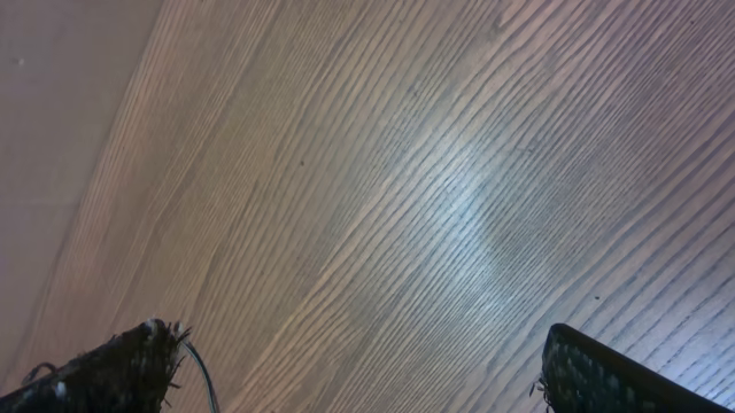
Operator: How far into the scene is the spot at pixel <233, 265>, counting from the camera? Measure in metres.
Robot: About 0.422 m from the camera.
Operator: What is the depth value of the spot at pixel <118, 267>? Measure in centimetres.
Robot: 51.3 cm or so.
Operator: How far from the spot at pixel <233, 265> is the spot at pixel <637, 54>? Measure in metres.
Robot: Straight line: 0.415 m.
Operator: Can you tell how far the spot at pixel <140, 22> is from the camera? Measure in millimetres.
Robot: Close to 463 mm.
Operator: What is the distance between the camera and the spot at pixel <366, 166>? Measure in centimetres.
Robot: Roughly 34.8 cm.
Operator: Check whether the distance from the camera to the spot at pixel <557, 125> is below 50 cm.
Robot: yes
